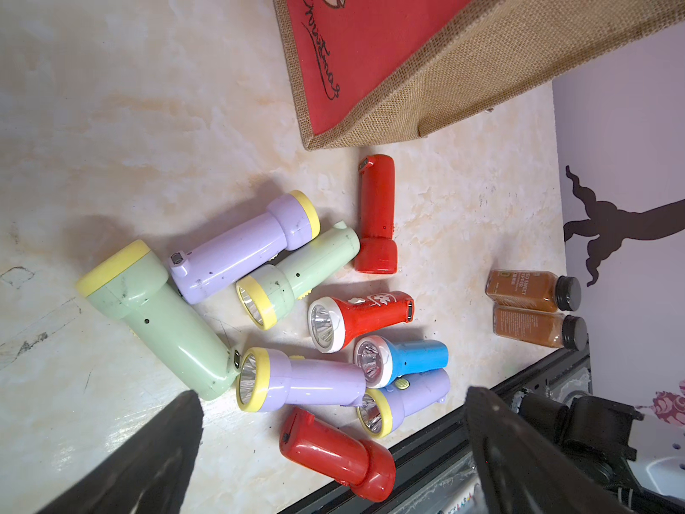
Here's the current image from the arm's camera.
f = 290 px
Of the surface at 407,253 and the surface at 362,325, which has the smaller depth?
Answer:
The surface at 362,325
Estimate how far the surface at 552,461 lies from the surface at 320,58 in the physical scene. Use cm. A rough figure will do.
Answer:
29 centimetres
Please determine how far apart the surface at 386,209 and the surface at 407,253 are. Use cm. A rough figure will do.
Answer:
9 centimetres
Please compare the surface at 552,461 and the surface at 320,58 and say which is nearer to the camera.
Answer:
The surface at 552,461
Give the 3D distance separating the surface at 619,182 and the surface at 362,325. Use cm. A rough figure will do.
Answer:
69 centimetres
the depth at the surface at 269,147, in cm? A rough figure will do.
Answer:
27 centimetres
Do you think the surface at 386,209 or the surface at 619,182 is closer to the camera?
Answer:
The surface at 386,209
